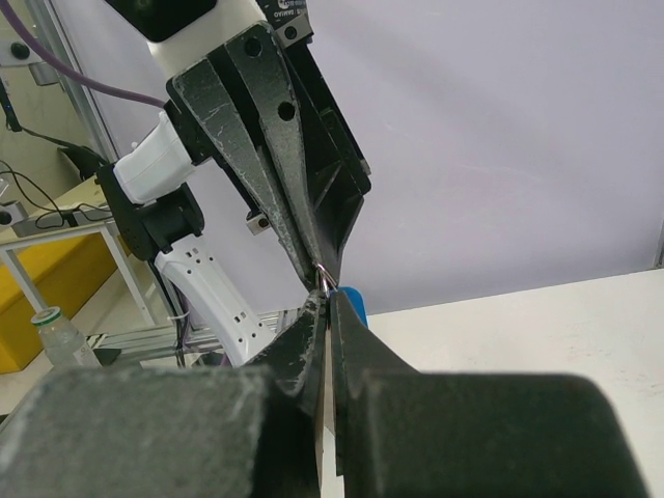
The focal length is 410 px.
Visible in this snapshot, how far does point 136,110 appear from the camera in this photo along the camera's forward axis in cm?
67.1

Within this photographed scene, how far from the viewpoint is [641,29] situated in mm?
631

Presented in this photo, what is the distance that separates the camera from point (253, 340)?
1.703ft

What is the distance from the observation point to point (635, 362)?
591 mm

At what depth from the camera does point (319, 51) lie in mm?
641

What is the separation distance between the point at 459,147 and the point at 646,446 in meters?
0.505

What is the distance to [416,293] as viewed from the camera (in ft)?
2.832

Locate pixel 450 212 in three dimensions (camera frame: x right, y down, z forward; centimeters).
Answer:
(22.5, -7.6, 77.5)

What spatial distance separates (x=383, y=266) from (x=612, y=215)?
458 mm

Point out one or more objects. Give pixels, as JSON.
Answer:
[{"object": "keyring", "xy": [323, 276]}]

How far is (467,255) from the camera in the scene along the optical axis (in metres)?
0.822

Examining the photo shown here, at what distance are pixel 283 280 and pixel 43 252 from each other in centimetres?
238.5

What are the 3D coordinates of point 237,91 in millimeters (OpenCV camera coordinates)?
(-44, -73, 184)

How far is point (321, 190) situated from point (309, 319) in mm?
95

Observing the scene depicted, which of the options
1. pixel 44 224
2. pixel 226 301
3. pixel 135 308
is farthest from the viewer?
pixel 135 308

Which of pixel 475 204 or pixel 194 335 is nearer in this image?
pixel 475 204

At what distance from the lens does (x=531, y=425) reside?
0.031 m

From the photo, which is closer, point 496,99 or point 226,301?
point 226,301
